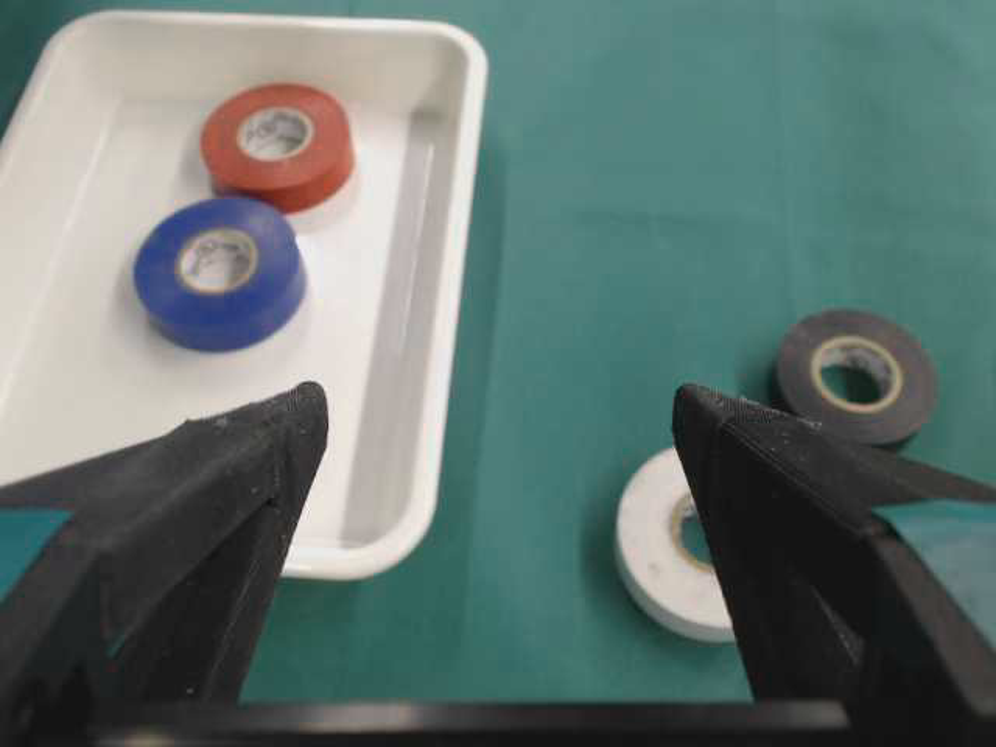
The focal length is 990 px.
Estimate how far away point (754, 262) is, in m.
0.48
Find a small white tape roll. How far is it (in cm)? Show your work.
Pixel: (673, 584)
Opposite edges: (636, 474), (688, 637)
Apparent size = √((688 - 636)² + (637 - 474)²) = 171 px
Real size ≈ 6.6 cm
Depth = focal length · real size / apparent size = 990 · 6.6 / 171 = 38.2 cm
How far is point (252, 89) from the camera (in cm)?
51.7
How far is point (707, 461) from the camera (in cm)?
14.8
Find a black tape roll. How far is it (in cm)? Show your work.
Pixel: (845, 338)
Opposite edges: (783, 343), (932, 407)
Apparent size = √((932 - 783)² + (407 - 343)²) = 162 px
Real size ≈ 6.6 cm
Depth = focal length · real size / apparent size = 990 · 6.6 / 162 = 40.3 cm
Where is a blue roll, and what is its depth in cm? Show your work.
Pixel: (220, 268)
Opposite edges: (142, 301), (297, 249)
Apparent size = √((297 - 142)² + (301 - 249)²) = 163 px
Real size ≈ 7.3 cm
Depth = focal length · real size / apparent size = 990 · 7.3 / 163 = 44.3 cm
